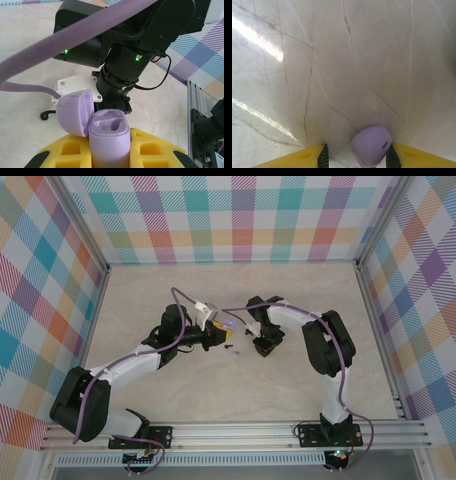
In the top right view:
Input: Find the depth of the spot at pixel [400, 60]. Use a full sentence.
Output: Along the camera's viewing axis, the spot at pixel [400, 60] is 0.066 m out.
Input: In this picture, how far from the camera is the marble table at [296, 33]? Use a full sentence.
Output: By my estimate, the marble table at [296, 33] is 0.063 m from the camera.
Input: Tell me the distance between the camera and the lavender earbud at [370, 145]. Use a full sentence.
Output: The picture puts the lavender earbud at [370, 145] at a depth of 0.082 m.
